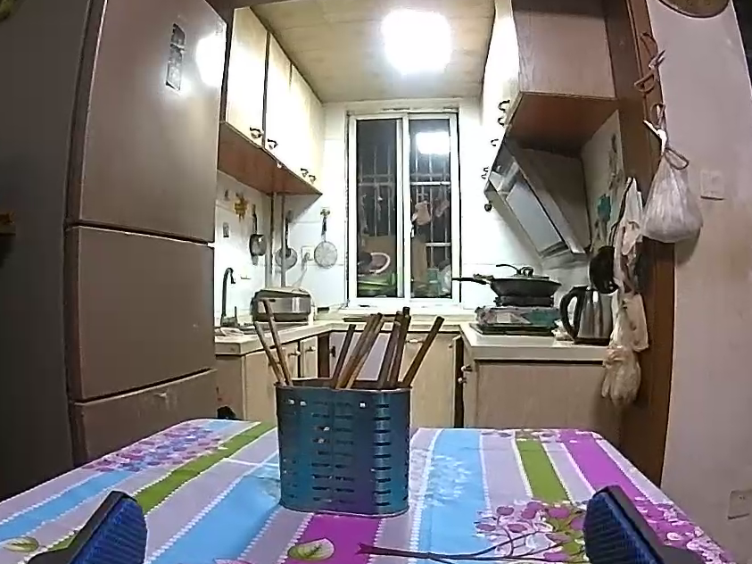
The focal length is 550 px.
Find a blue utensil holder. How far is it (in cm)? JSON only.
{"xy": [342, 439], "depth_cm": 57.3}
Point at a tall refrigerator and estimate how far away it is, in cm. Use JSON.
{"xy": [88, 96], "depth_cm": 93.3}
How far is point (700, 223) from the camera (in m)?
1.356
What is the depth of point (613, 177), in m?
1.886
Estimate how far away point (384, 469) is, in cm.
56.9
